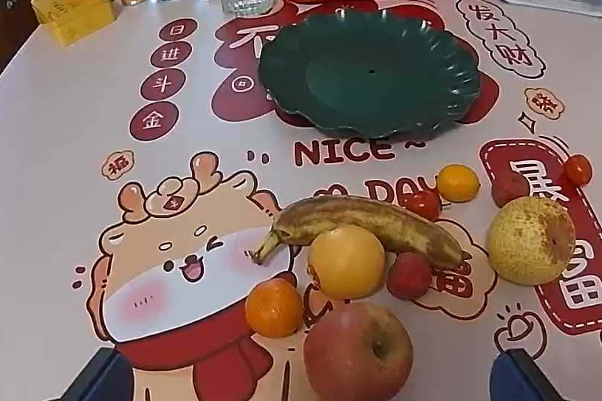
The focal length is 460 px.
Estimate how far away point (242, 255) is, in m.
0.357
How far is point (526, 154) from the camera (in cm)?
41.3
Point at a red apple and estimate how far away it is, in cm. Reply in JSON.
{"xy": [357, 352], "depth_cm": 25.2}
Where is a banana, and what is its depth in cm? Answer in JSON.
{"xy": [398, 229], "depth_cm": 33.0}
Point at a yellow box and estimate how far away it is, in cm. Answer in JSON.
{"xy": [74, 9], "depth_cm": 57.1}
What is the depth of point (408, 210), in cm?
36.0
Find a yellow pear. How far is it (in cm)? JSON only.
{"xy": [533, 235], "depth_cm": 29.1}
